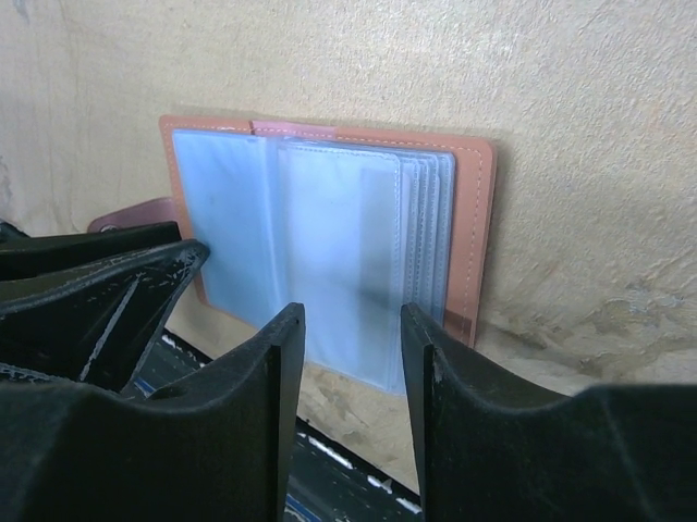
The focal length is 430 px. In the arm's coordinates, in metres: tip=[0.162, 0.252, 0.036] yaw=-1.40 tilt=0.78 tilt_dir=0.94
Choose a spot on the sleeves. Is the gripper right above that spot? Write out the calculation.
Sleeves: pixel (338, 239)
Where the gripper would land: (374, 297)
Offset right in the image ≈ -0.017 m
Offset up in the image ≈ 0.020 m
Image right, in the arm's axes = (cos(yaw), sin(yaw)) = (cos(-1.40), sin(-1.40)) = (0.170, -0.985)
Image up, in the arm's axes = (-sin(yaw), cos(yaw)) = (0.985, 0.170)
Move = offset right × image right + offset up × image up = -0.017 × (0.170, -0.985) + 0.020 × (0.985, 0.170) = (0.017, 0.020) m
New position = tip + move = (0.162, 0.252) + (0.017, 0.020) = (0.179, 0.272) m
Length of the move = √(0.017² + 0.020²) = 0.026 m
Lined up (within 0.02 m)? 0.026 ≥ 0.02, so no
